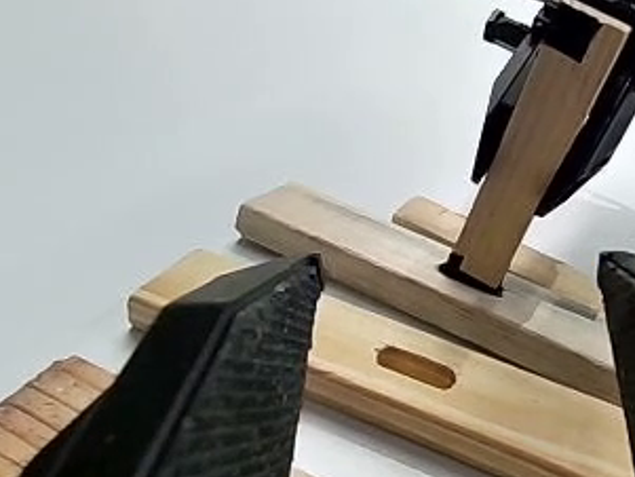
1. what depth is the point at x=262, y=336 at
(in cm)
around 8.1 centimetres
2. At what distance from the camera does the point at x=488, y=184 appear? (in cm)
around 25.2 centimetres
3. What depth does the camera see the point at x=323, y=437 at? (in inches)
around 9.2 inches
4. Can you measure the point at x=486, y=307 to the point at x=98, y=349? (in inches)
around 6.0 inches
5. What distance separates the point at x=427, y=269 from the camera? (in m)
around 0.276 metres
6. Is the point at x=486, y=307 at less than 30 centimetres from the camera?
yes
